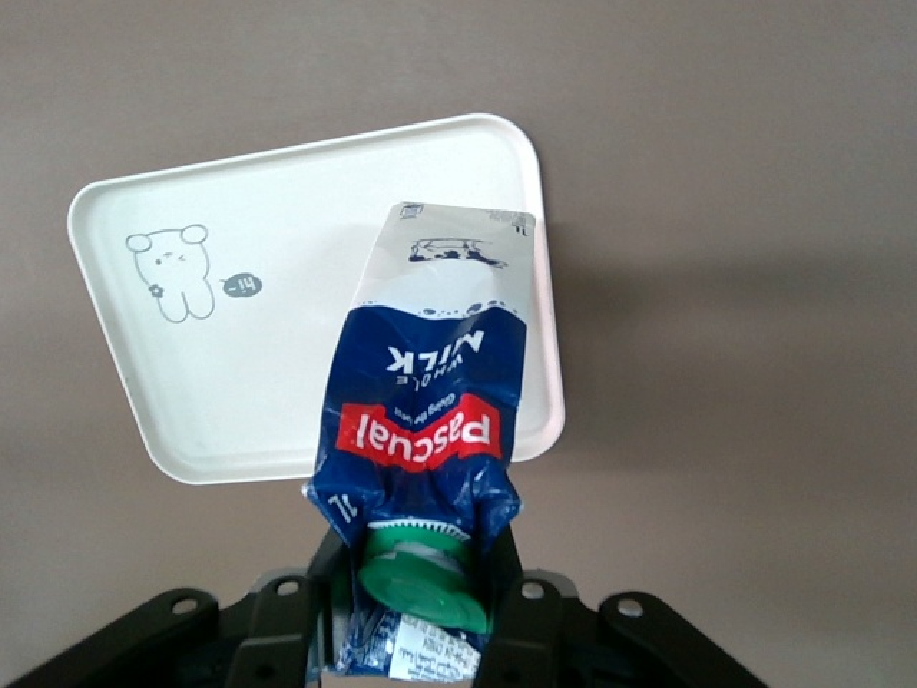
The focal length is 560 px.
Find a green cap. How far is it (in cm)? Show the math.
Position in the image: (420, 571)
Edge pixels: (418, 617), (445, 534)
Apparent span = √((445 − 418)² + (617 − 534)²) = 87 px
True span ≈ 2.1 cm
Distance = focal length × true span ÷ apparent span = 560 × 2.1 ÷ 87 = 13.5 cm
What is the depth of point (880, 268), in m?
0.322
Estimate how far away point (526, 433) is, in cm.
38.0
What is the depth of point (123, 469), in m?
0.435
